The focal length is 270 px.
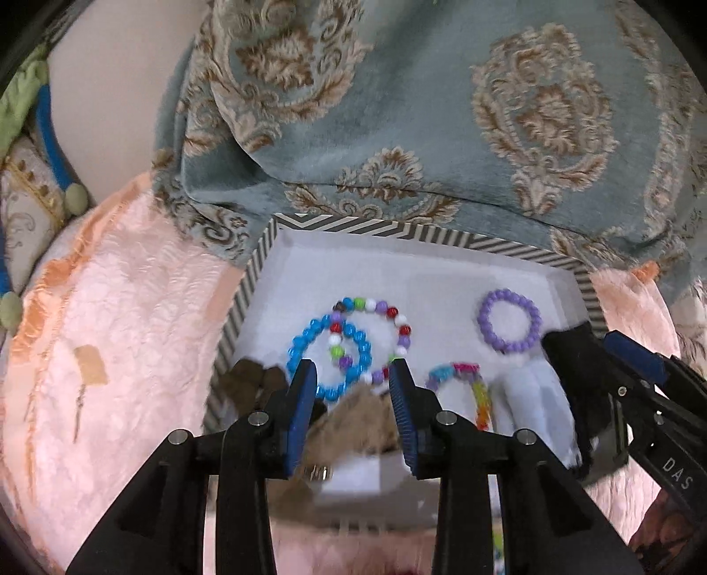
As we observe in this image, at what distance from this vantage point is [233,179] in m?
0.268

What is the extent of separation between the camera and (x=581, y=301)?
217 mm

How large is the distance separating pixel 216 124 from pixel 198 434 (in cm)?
28.8

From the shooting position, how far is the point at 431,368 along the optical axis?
19.1 centimetres

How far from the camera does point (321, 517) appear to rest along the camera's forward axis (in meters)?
0.130

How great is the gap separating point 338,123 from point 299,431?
267mm

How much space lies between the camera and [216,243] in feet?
0.810

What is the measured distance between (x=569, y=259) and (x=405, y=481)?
0.270 meters

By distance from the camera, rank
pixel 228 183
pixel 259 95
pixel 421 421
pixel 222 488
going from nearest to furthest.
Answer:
pixel 222 488
pixel 421 421
pixel 259 95
pixel 228 183

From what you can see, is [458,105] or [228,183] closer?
[458,105]

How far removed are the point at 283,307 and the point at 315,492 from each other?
0.458ft

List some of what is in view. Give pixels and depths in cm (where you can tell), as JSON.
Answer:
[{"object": "blue bead bracelet", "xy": [309, 335]}, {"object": "teal patterned cushion", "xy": [442, 110], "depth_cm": 21.6}, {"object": "rainbow bracelet", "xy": [479, 393]}, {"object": "purple bead bracelet", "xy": [507, 325]}, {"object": "multicolour bead bracelet", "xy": [400, 327]}]

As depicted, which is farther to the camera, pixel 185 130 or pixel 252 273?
pixel 185 130

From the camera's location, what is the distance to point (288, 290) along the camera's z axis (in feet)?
0.721

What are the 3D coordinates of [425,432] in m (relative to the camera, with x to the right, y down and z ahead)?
(0.021, 0.041, 0.073)

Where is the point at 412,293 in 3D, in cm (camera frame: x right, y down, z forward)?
(4.9, -0.3, 22.6)

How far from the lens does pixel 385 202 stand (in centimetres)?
26.5

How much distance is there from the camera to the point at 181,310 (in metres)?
0.210
